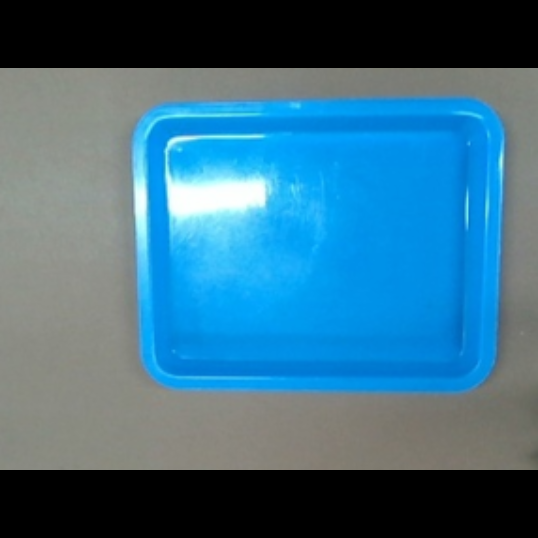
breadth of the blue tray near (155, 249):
13.2 inches
